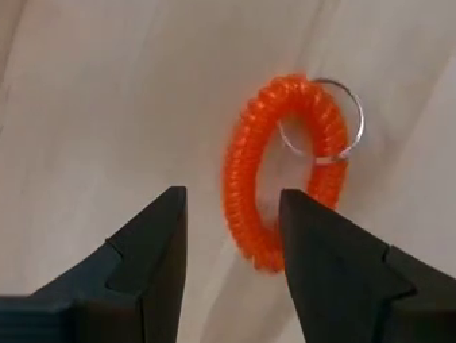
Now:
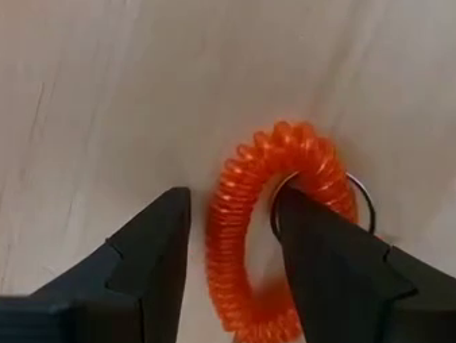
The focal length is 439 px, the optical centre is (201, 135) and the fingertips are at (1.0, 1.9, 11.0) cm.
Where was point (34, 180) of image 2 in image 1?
[59, 166]
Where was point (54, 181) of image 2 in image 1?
[76, 167]
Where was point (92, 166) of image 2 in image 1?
[109, 155]
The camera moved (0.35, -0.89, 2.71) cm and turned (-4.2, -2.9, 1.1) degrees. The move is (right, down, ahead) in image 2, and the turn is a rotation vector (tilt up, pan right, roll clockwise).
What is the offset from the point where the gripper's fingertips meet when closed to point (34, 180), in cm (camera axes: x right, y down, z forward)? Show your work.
Same point in image 1: (59, 166)
Lens distortion: small
Without the rotation = (59, 166) rotated by (4.2, 2.9, -1.1) degrees = (84, 136)
Parallax in x = 84 − 34 = 50 px
Pixels from centre = 84 − 201 = -117 px
Depth = (focal length × move right − pixels from centre × move ahead) ÷ parallax = (439 × 0.35 − (-117) × 2.71) ÷ 50 = (153.65 − (-317.07)) ÷ 50 = 470.72 ÷ 50 = 9.4 cm
Right of the camera = (x − centre x) × depth ÷ focal length = (34 − 201) × 9.4 ÷ 439 = -3.6 cm
Down from the camera = (y − centre y) × depth ÷ focal length = (180 − 135) × 9.4 ÷ 439 = 1.0 cm
From the fingertips = (right, down, depth) − fingertips = (-3.6, 1.0, 9.4) − (1.0, 1.9, 11.0) = (-4.6, -0.9, -1.6) cm
Between the fingers? maybe
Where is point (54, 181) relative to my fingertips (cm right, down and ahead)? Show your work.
Same point in image 1: (76, 167)
Lens distortion: small
Without the rotation = (76, 167) rotated by (4.2, 2.9, -1.1) degrees = (100, 137)
Parallax in x = 100 − 54 = 46 px
Pixels from centre = 100 − 201 = -101 px
Depth = (focal length × move right − pixels from centre × move ahead) ÷ parallax = (439 × 0.35 − (-101) × 2.71) ÷ 46 = (153.65 − (-273.71)) ÷ 46 = 427.36 ÷ 46 = 9.3 cm
Right of the camera = (x − centre x) × depth ÷ focal length = (54 − 201) × 9.3 ÷ 439 = -3.1 cm
Down from the camera = (y − centre y) × depth ÷ focal length = (181 − 135) × 9.3 ÷ 439 = 1.0 cm
From the fingertips = (right, down, depth) − fingertips = (-3.1, 1.0, 9.3) − (1.0, 1.9, 11.0) = (-4.1, -0.9, -1.7) cm
Between the fingers? maybe
